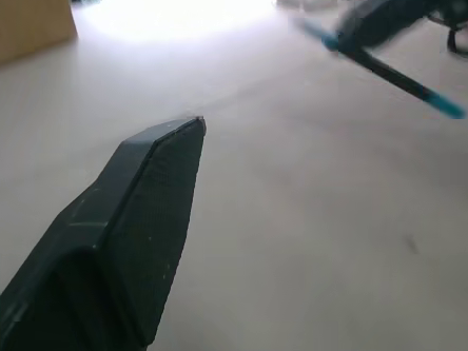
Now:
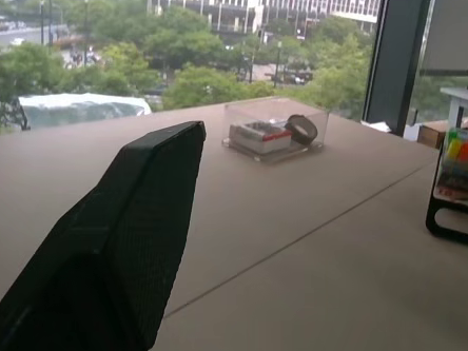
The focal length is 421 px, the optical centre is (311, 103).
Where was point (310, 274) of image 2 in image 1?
[343, 83]
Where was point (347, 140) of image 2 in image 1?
hidden
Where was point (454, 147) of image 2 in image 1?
out of view
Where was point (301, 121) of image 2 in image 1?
out of view
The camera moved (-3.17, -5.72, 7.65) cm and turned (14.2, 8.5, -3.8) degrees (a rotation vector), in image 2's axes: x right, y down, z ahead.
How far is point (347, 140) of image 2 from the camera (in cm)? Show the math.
Same point in image 1: hidden, so can't triangulate
Depth by eye ≈ 72.1 cm
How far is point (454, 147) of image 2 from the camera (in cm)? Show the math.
Same point in image 1: out of view, so can't triangulate
Depth by eye ≈ 42.7 cm
